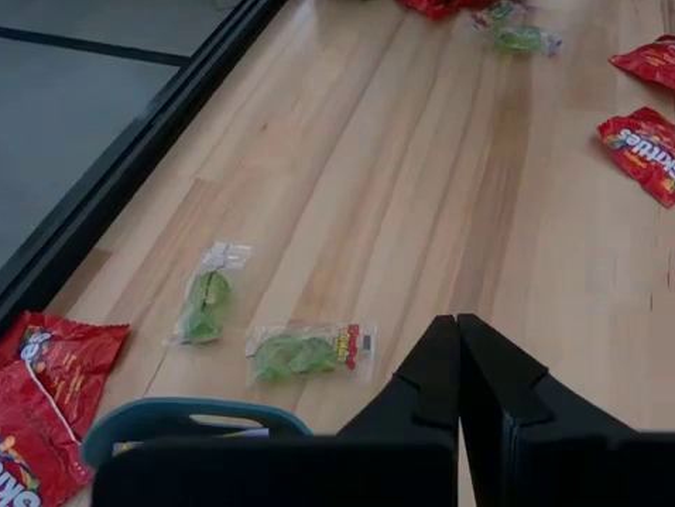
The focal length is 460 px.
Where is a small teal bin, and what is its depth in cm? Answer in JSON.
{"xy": [154, 417], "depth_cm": 19.3}
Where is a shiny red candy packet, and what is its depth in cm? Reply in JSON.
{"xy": [662, 158], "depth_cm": 32.8}
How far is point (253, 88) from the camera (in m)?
0.403
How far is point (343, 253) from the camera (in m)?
0.304
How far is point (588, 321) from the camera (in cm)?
27.2
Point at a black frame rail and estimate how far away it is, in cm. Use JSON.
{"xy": [28, 280], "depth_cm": 27.8}
